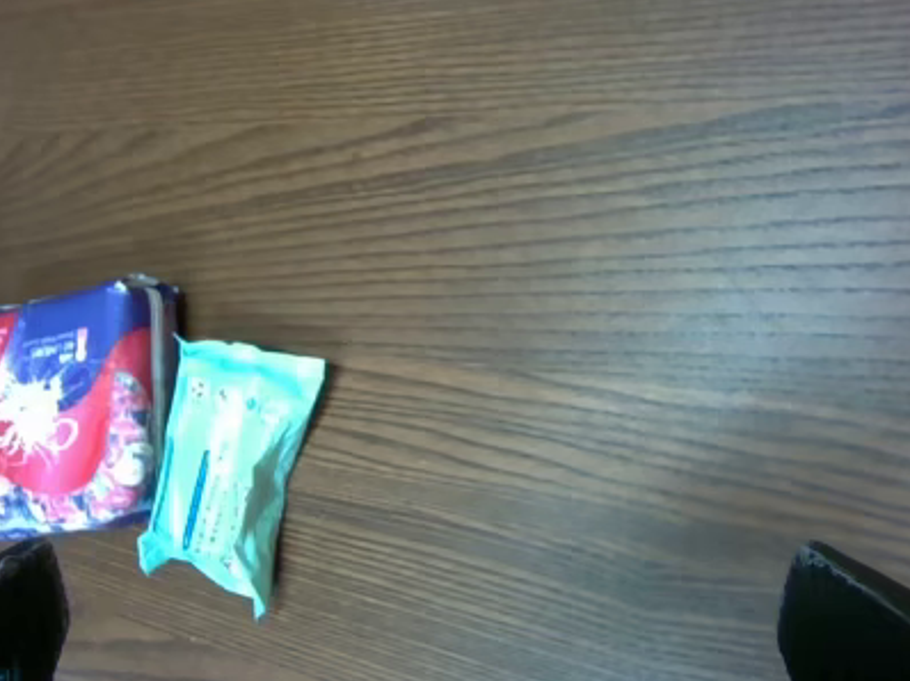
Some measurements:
the green packet seen at (245, 394) horizontal offset from tool tip: Left by 8.7 centimeters
end effector tip to the red-and-blue packet seen at (67, 357) distance: 33.3 centimeters
the green packet seen at (245, 394) ahead of fingertips along the gripper's axis: 24.5 centimeters
